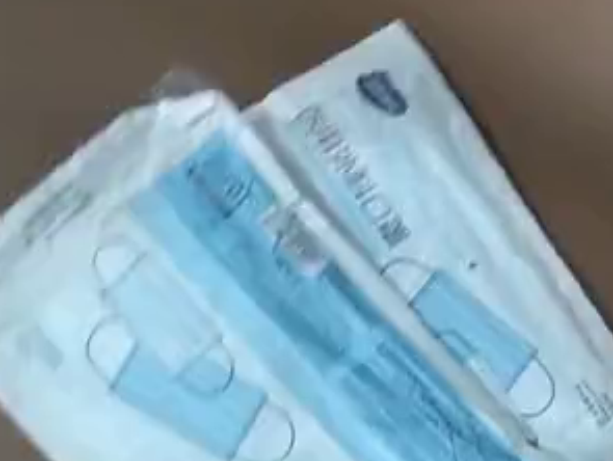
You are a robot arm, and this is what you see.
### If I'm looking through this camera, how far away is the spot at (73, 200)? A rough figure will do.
approximately 35 cm

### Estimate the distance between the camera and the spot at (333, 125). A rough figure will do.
approximately 36 cm

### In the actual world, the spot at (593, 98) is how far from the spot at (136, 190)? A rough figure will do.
approximately 22 cm

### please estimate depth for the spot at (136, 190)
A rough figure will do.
approximately 35 cm

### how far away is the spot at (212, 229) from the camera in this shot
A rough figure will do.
approximately 34 cm

